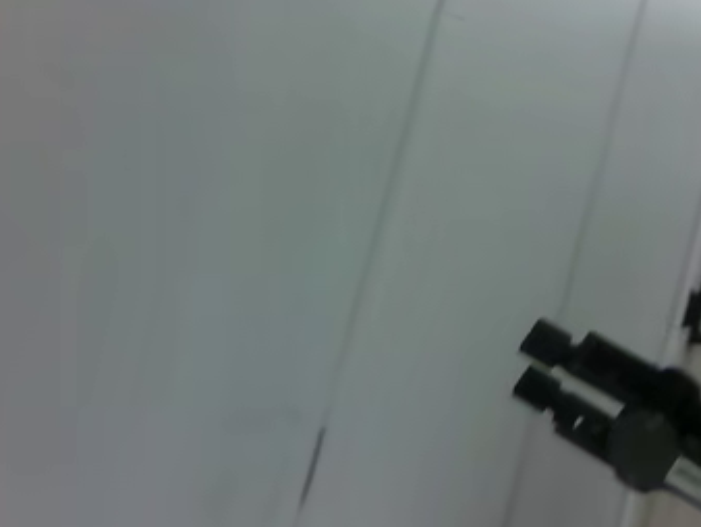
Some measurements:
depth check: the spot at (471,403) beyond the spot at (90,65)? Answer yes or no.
yes
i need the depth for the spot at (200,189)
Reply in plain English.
0.509 m from the camera.
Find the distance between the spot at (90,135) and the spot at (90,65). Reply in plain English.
Estimated: 0.026 m.
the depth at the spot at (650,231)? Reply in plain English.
Maybe 1.112 m.
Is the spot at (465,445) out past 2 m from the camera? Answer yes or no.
no
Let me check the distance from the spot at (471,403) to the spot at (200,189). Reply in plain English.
Just about 0.372 m.
